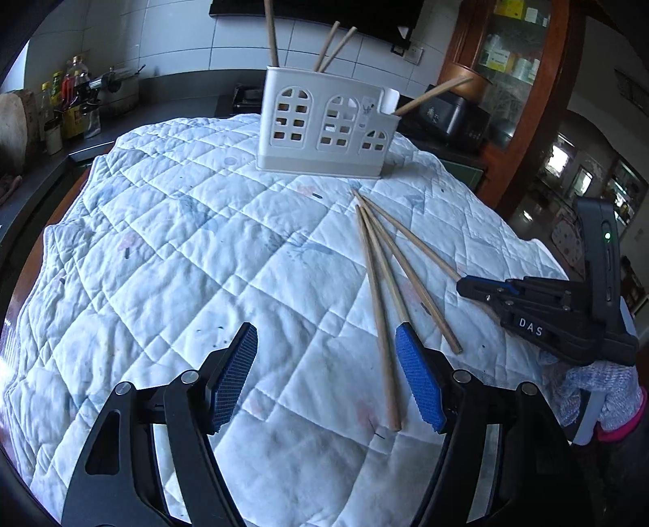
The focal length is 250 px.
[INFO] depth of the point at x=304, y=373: 146 millimeters.
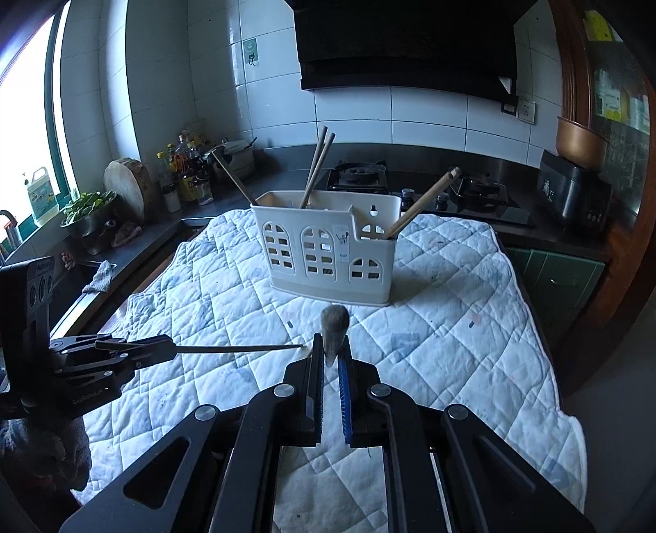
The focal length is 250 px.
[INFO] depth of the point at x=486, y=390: 229 millimeters.
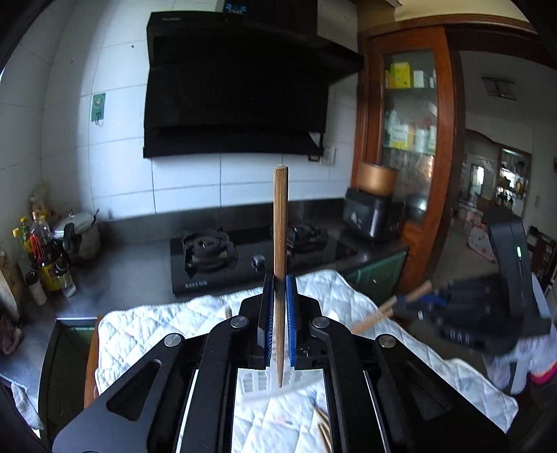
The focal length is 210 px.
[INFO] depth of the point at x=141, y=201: 837 millimeters.
